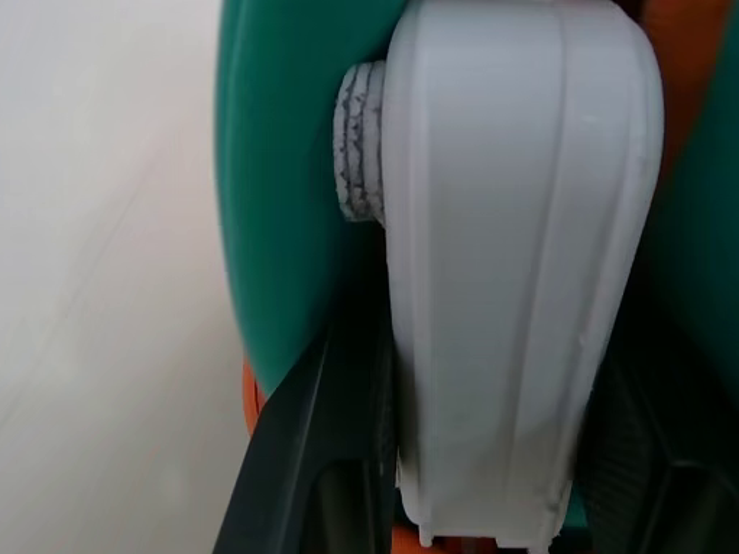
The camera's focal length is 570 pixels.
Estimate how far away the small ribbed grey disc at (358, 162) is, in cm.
6.2
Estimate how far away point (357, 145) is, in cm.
6.1
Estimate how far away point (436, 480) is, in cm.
7.3
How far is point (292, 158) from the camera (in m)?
0.06
